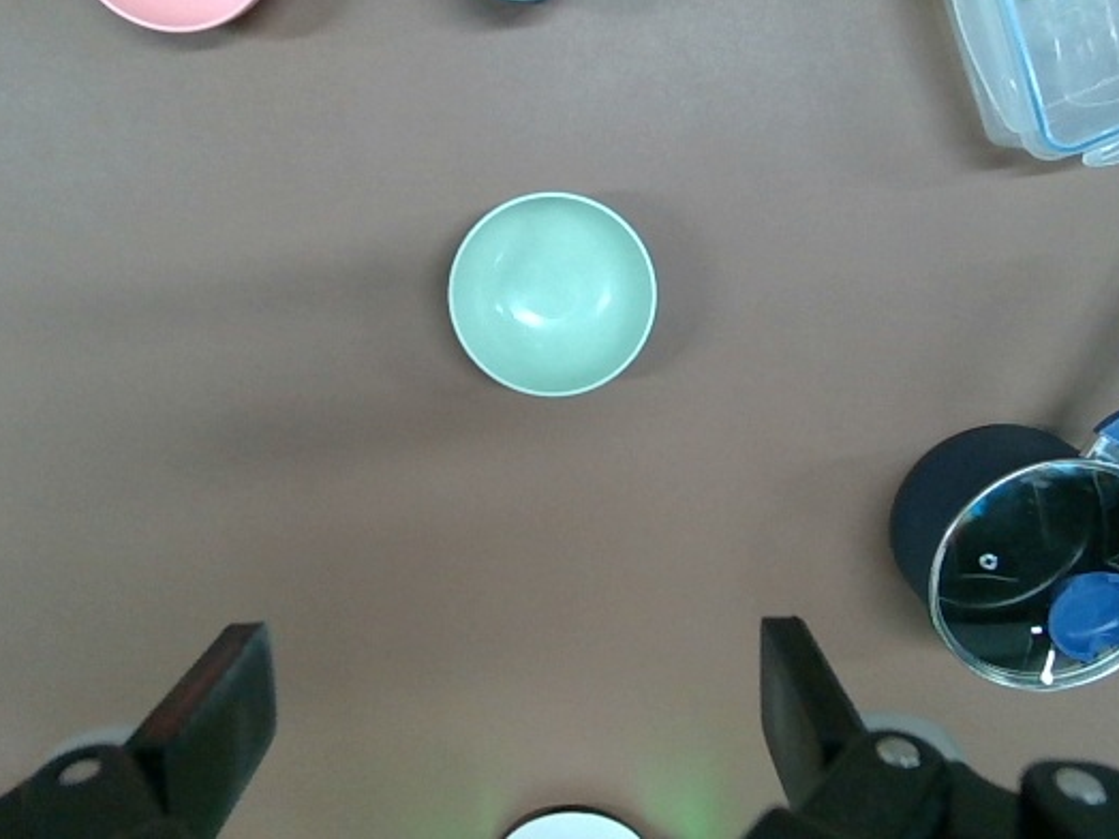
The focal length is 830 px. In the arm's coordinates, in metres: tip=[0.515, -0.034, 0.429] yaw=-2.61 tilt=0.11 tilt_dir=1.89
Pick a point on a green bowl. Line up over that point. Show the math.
Green bowl: pixel (553, 272)
Going straight down, the gripper lands at: (566, 278)
Gap right in the image: about -0.009 m
Gap up in the image: about 0.004 m
Image right, in the arm's axes = (cos(yaw), sin(yaw)) = (cos(-2.61), sin(-2.61)) = (-0.862, -0.507)
Image up, in the arm's axes = (-sin(yaw), cos(yaw)) = (0.507, -0.862)
Move = gap right * image right + gap up * image up = -0.009 * (-0.862, -0.507) + 0.004 * (0.507, -0.862) = (0.010, 0.001) m
New position = tip + move = (0.515, -0.034) + (0.010, 0.001) = (0.525, -0.033) m
Length of the move = sqrt(0.010^2 + 0.001^2) = 0.010 m
Lined up already (within 0.02 m)? 0.010 < 0.02, so yes
